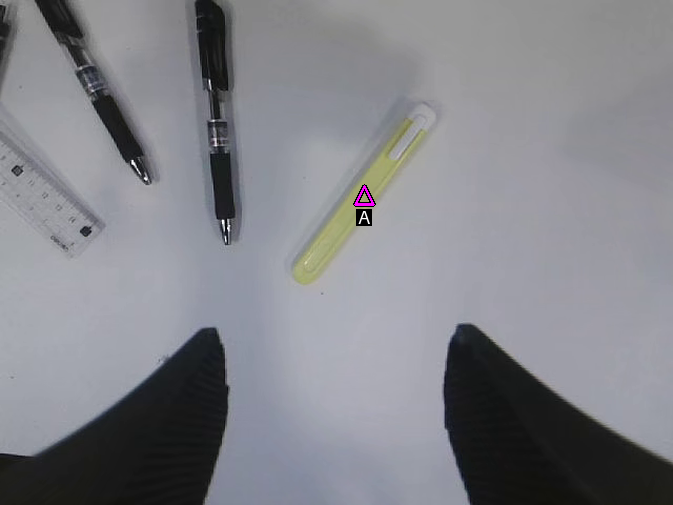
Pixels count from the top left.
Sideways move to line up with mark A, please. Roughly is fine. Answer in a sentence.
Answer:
The side-to-side move that centers the gripper on mark A is 21 mm to the right.
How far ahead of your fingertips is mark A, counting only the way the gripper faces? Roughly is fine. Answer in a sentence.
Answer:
Along the gripper's pointing direction, mark A lies ahead of the fingertips by 186 mm.
